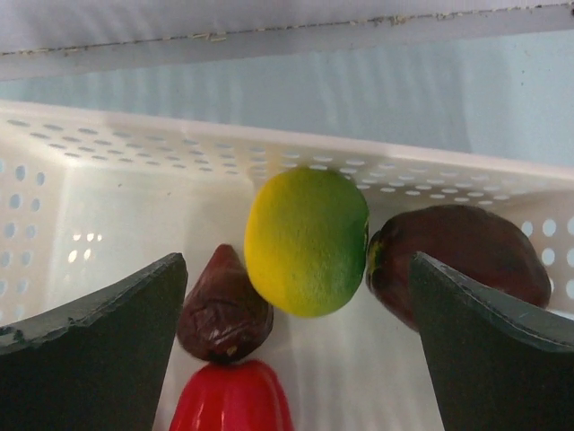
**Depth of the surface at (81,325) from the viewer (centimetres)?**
Its depth is about 8.2 centimetres.

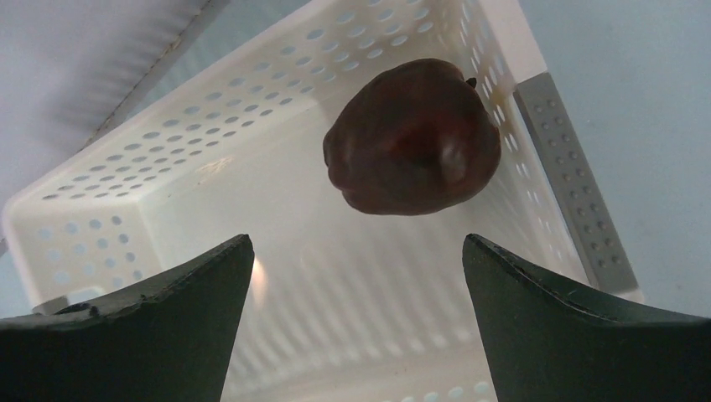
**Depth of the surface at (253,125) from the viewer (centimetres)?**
Its depth is about 22.3 centimetres.

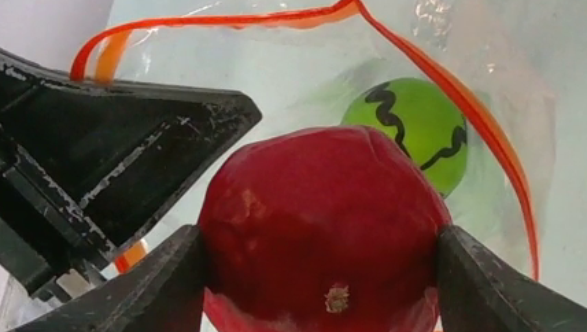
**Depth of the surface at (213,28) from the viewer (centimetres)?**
Its depth is about 59.2 centimetres.

